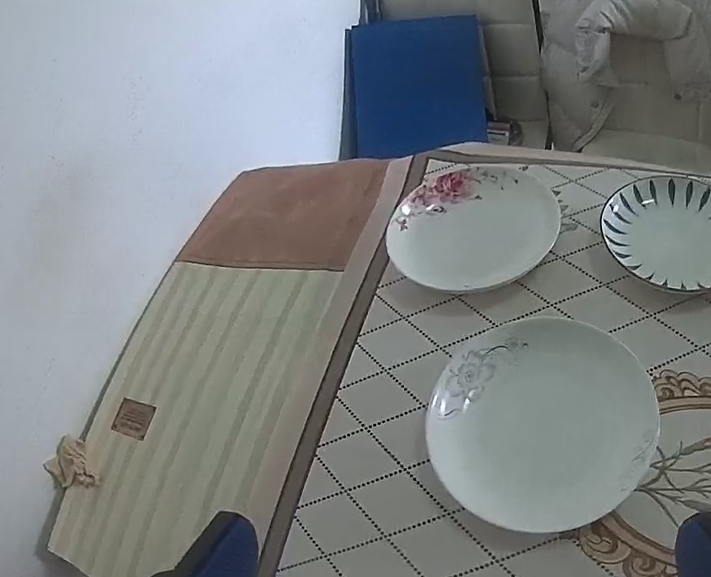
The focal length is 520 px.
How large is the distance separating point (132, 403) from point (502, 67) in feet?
3.48

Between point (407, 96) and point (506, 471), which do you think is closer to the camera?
point (506, 471)

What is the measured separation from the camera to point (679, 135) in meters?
1.00

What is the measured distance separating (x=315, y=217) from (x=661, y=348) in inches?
19.29

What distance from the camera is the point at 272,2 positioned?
902 millimetres

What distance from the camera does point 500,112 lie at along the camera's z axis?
1.23 m

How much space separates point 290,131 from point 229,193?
0.23 meters

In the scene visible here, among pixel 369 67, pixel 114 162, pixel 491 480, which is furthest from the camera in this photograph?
pixel 369 67

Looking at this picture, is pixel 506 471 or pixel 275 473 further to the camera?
pixel 275 473

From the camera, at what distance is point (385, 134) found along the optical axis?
1135 mm

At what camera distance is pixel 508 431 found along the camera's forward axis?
44.8cm

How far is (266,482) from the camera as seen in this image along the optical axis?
20.17 inches

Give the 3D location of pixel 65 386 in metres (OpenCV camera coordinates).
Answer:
(-0.414, 0.117, 0.645)

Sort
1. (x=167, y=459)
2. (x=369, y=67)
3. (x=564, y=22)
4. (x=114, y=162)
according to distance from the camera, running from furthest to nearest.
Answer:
(x=369, y=67) → (x=564, y=22) → (x=114, y=162) → (x=167, y=459)

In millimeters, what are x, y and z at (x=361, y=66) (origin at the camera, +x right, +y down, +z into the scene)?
(-7, -510, 1127)

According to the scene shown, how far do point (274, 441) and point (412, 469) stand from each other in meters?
0.16

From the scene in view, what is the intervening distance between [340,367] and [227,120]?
1.755 feet

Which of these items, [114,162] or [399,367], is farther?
[114,162]

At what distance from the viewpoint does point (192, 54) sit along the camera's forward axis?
77.4cm

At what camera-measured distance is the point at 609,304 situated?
0.49 metres

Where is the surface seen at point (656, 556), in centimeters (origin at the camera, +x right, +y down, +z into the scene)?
(23.8, 21.5, 32.9)

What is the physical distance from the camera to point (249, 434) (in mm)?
558

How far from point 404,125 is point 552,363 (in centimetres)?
78.8
